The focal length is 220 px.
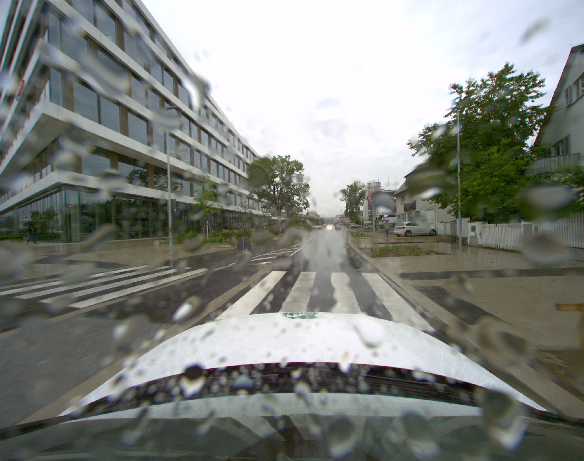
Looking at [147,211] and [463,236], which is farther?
[147,211]

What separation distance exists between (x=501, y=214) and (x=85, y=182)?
31.3 m

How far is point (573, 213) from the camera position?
23.9 ft

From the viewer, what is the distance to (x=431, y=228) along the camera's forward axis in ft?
73.7

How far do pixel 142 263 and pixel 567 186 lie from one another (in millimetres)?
15612

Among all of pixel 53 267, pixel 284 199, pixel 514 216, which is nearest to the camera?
pixel 53 267

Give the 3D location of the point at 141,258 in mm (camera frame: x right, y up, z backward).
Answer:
(-7131, -1347, -10067)

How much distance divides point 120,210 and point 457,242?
4395cm

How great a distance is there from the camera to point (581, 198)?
668 centimetres

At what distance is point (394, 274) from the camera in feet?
22.1

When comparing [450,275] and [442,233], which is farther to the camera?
[442,233]

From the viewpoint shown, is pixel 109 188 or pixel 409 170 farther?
pixel 109 188

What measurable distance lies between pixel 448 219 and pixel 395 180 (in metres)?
17.2

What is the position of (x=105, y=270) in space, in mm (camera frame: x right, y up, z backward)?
(-6615, -1429, -7589)

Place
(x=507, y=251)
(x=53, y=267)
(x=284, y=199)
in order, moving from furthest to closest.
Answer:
(x=284, y=199), (x=507, y=251), (x=53, y=267)

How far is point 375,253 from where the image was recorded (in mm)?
10883

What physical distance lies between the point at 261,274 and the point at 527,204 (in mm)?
10569

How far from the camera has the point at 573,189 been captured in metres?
6.77

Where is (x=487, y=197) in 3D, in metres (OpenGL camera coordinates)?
(10.15, 1.68, -11.57)

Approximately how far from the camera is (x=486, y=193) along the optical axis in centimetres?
1208

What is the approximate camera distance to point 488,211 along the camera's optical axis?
11288 mm

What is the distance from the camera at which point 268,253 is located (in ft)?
38.3

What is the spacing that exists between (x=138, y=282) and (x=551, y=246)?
45.4 feet
